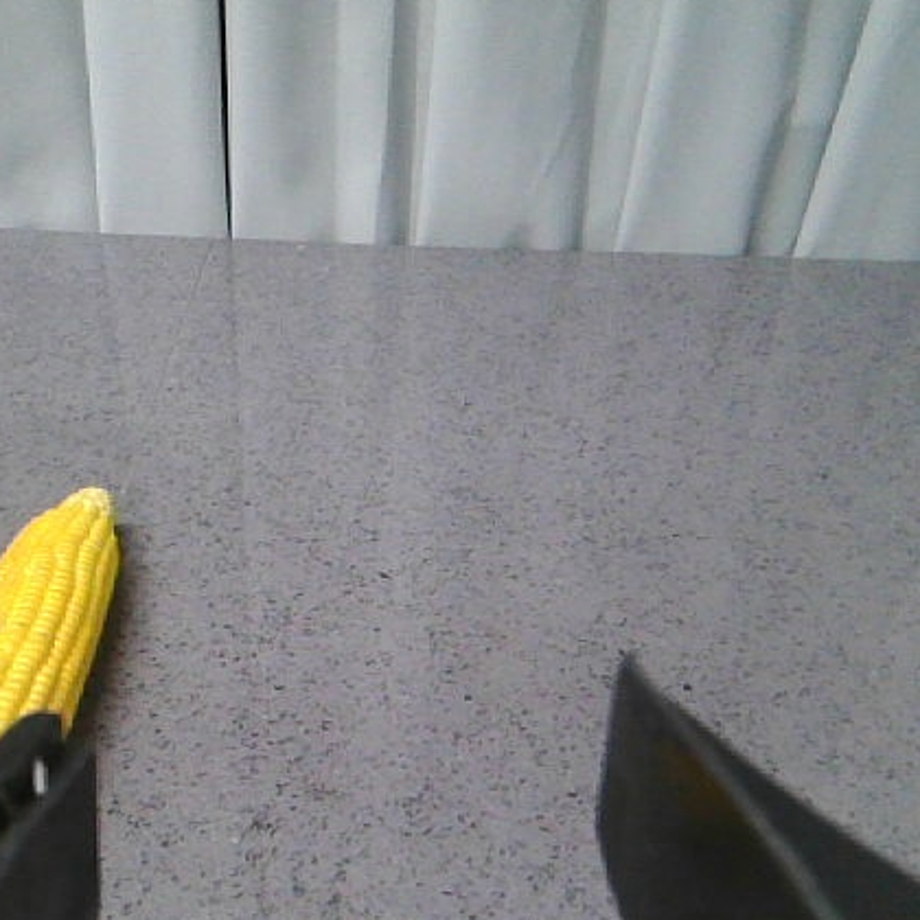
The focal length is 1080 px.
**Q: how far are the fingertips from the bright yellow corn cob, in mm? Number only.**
257

